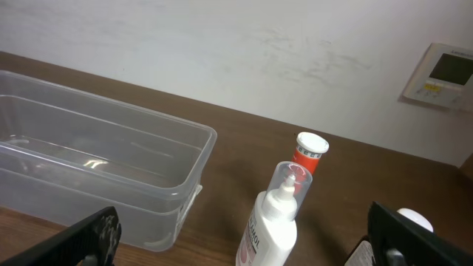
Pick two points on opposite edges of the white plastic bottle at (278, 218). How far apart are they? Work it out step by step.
Real span ≈ 3.8 cm
Edges: (253, 209), (295, 224)
Apparent span = √((295 - 253)² + (224 - 209)²) = 45 px
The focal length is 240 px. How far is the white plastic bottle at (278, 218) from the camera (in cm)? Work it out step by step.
Depth = focal length × real span / apparent span = 240 × 3.8 / 45 = 20.3 cm
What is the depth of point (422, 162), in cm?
60.0
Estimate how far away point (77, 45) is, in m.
0.607
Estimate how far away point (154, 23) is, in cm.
56.0
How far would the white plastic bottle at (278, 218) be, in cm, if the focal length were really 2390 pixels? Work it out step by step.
Depth = focal length × real span / apparent span = 2390 × 3.8 / 45 = 201.8 cm
